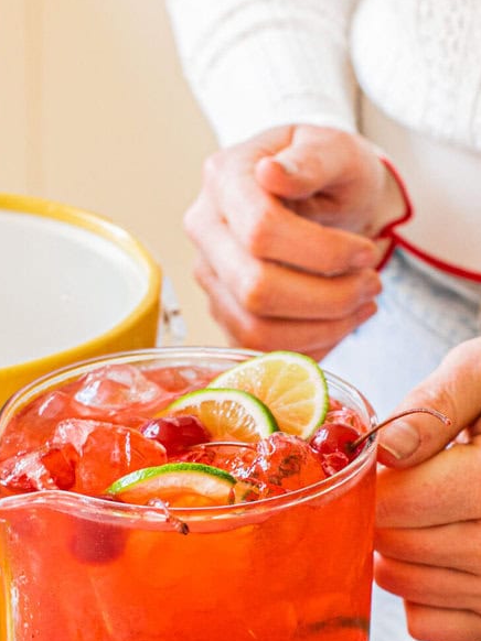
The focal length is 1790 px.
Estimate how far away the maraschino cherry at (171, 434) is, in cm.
65.9
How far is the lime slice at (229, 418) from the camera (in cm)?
67.3
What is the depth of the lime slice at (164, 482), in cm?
60.8
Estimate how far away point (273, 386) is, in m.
0.69
